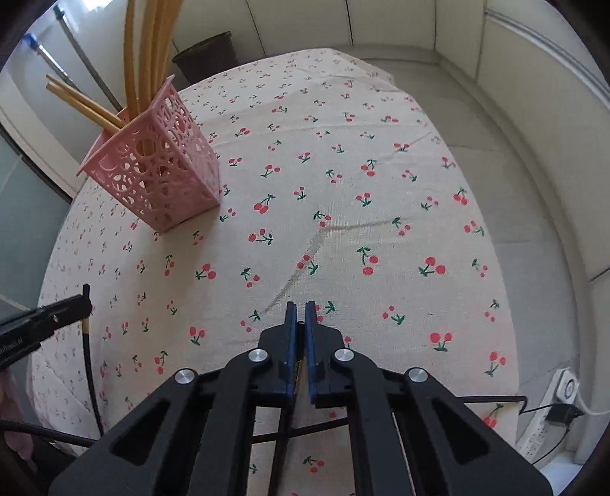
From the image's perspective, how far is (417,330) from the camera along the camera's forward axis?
0.373ft

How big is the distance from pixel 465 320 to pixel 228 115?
0.301m

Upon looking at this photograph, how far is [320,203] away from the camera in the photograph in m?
0.162

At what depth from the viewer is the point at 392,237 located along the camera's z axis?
141 mm

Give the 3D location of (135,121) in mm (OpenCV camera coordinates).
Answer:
(-93, -73, 92)

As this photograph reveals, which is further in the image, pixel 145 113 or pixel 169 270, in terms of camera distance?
pixel 169 270

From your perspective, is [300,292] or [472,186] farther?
[472,186]

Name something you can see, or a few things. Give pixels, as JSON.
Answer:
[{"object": "black cable", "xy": [477, 400]}]

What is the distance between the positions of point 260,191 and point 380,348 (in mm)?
140

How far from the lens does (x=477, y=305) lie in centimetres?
10.9

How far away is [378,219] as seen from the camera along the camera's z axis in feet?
0.485

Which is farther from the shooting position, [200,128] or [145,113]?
[200,128]

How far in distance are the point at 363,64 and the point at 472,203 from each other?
331 millimetres

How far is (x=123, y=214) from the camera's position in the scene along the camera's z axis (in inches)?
8.48

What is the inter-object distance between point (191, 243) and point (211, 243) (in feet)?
0.064

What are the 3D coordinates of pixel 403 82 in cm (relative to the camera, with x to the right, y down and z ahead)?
(38.9, -64.2, 65.7)

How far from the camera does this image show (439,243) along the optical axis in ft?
0.431

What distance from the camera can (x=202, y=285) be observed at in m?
0.153
